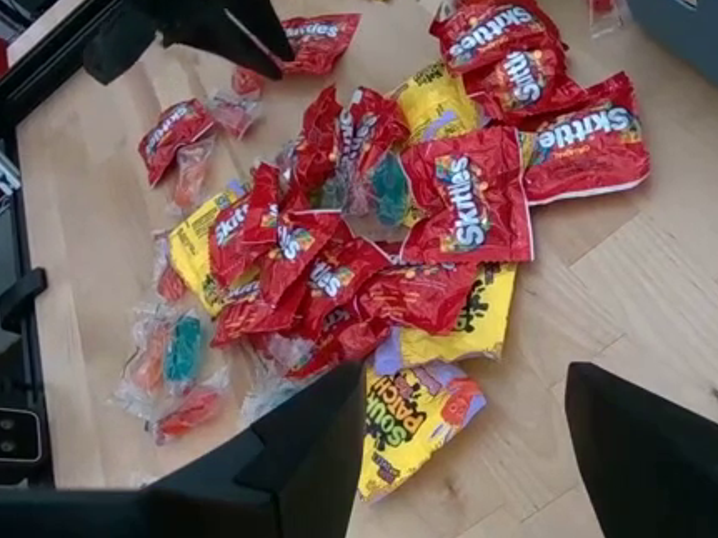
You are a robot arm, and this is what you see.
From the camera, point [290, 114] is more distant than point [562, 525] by 212 mm.
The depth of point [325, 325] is 318 mm.
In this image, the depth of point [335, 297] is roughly 316 mm.
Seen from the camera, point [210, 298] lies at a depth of 389 mm.
